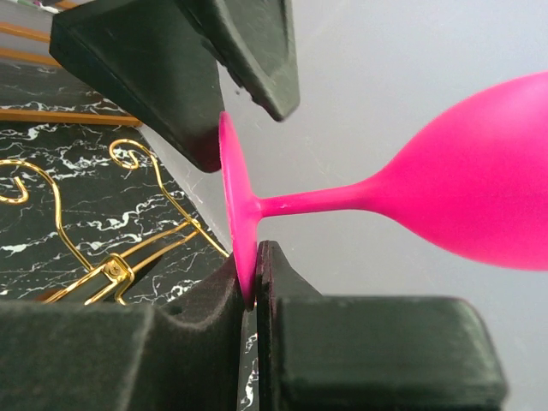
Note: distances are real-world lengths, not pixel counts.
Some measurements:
distance the point at (176, 98) and the point at (411, 158) -> 9.3cm
How far does the point at (411, 164) sit from the point at (174, 184)? -> 71.0cm
Estimate the distance that separates the point at (36, 183) and the point at (154, 245). -> 39.9cm
At what distance from the camera does the point at (176, 98) appear? -> 13.2cm
Work out which of the point at (174, 184) and the point at (411, 164) is closer to the camera. -> the point at (411, 164)
farther from camera: the point at (354, 110) or the point at (154, 245)? -> the point at (354, 110)
Check whether the distance from the camera to the point at (411, 158) exceeds 8cm. -> yes
